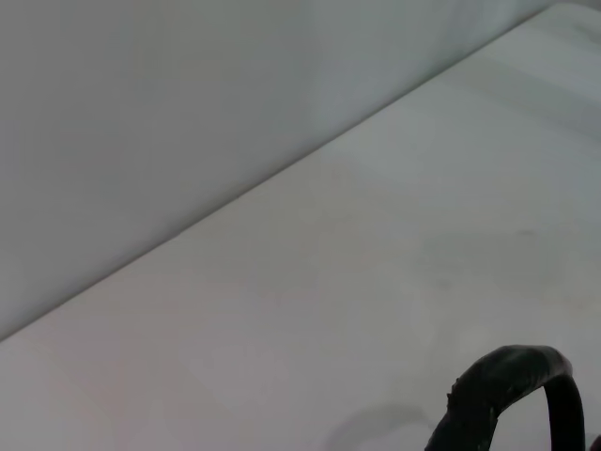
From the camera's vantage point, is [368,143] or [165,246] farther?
[368,143]

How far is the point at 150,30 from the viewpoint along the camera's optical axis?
1.174ft

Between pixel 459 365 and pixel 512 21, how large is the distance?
483 millimetres

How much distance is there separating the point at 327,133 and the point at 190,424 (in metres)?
0.304

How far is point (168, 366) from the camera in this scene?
1.272ft

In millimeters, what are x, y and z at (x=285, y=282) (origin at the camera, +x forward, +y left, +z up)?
(435, 7, -41)

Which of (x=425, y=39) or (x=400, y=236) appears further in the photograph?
(x=425, y=39)

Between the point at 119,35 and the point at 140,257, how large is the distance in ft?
0.582

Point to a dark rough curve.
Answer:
(512, 385)

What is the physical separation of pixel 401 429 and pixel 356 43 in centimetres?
32.6

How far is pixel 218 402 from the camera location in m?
0.369

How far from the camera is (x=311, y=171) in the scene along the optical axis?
523 mm

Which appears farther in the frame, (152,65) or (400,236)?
(400,236)

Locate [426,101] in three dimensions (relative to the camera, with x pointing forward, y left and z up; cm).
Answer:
(59.7, -13.8, 13.1)

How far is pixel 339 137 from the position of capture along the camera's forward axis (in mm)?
557

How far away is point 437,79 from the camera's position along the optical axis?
0.624m

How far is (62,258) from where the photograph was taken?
40.9 centimetres

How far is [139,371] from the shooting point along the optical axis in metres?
0.385
